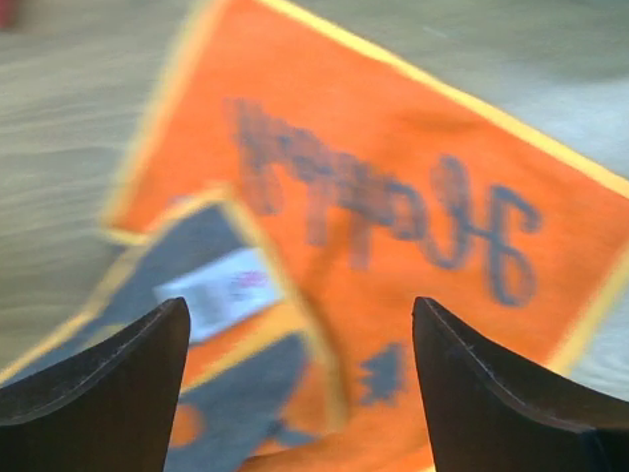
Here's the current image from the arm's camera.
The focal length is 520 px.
Depth of the spot at pixel column 298, row 104 from the viewer? About 263mm.
The spot at pixel column 49, row 152 from the spot at pixel column 277, row 287, distance? About 159mm.
Kindly provide the distance between the spot at pixel column 145, row 374 and the spot at pixel column 282, row 263. About 158mm.
Estimate the distance from the camera to the spot at pixel column 145, row 374. About 112mm.
What's the z-distance of the spot at pixel column 277, row 287 from the camera? About 262mm.
Say the depth of the spot at pixel column 282, row 263. About 268mm.
Checking: how far is the spot at pixel column 185, row 71 from my camera right now? About 277mm.
